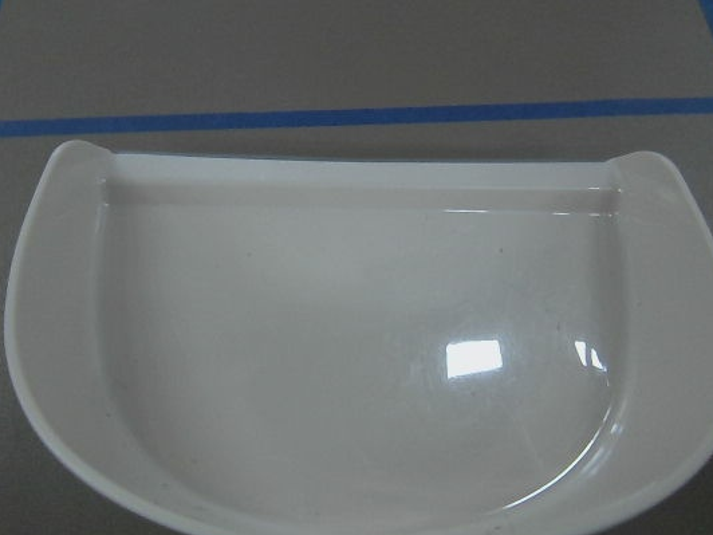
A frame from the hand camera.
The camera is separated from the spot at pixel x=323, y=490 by 9.0 inches.
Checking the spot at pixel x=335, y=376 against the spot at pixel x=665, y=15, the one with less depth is the spot at pixel x=335, y=376.
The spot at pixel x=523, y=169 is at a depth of 11.0 inches.
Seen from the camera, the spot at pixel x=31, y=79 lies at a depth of 12.5 inches.
